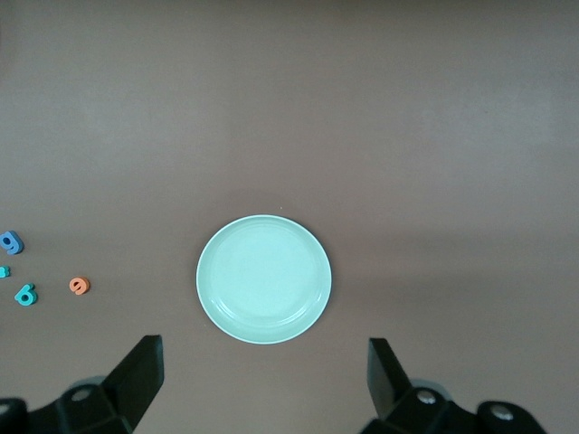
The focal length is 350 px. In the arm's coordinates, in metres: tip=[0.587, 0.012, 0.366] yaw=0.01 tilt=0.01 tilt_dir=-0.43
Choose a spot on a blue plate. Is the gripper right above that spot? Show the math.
Blue plate: pixel (264, 275)
Going straight down, the gripper lands at: (280, 229)
Error right in the picture ~ -0.027 m
Error up in the picture ~ -0.070 m
Picture right, in the arm's axes = (cos(yaw), sin(yaw)) = (cos(0.01), sin(0.01)) = (1.000, 0.010)
Picture up, in the arm's axes = (-sin(yaw), cos(yaw)) = (-0.010, 1.000)
Move = error right * picture right + error up * picture up = -0.027 * (1.000, 0.010) + (-0.070) * (-0.010, 1.000) = (-0.026, -0.070) m
Goal = tip + move = (0.587, 0.012) + (-0.026, -0.070) = (0.561, -0.058) m
Length of the move = sqrt((-0.026)**2 + (-0.070)**2) = 0.075 m
Lined up (within 0.02 m)? 0.075 >= 0.02, so no
